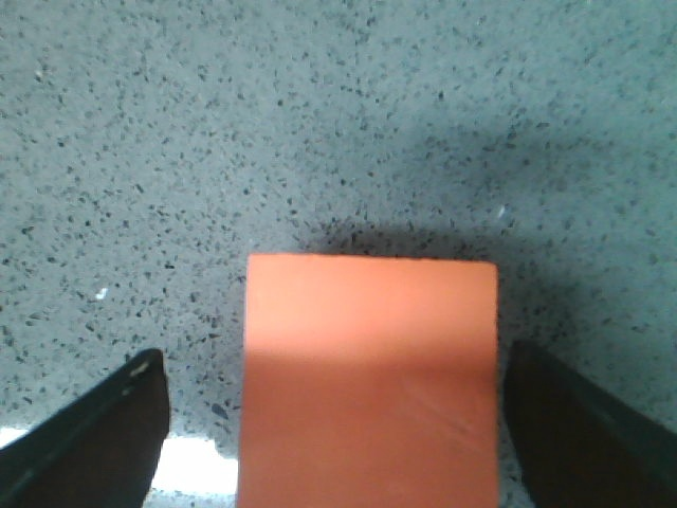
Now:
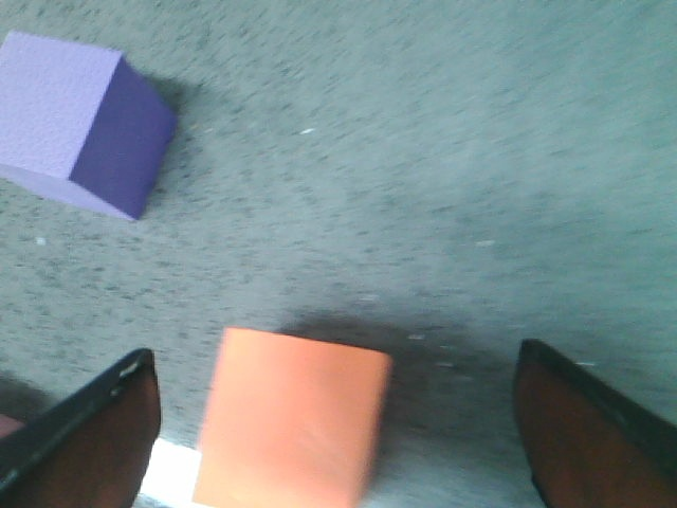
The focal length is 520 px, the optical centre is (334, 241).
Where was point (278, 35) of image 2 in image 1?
out of view
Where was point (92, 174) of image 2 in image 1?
out of view
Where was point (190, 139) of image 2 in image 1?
out of view
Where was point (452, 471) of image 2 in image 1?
out of view
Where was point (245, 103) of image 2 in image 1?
out of view
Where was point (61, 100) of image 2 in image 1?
out of view
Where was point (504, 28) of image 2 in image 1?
out of view
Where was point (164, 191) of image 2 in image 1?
out of view
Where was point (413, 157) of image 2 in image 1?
out of view
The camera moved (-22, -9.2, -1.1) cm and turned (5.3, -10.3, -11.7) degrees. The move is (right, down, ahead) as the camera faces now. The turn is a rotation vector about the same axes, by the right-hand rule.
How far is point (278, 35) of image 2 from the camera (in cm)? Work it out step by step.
Match in image 1: out of view, so can't triangulate
Depth by eye ≈ 29.0 cm
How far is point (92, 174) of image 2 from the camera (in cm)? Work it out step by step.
Match in image 1: out of view, so can't triangulate
Depth by eye ≈ 22.6 cm
